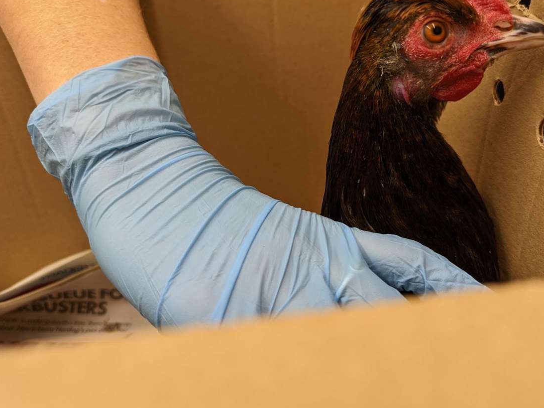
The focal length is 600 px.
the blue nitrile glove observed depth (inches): 9.1
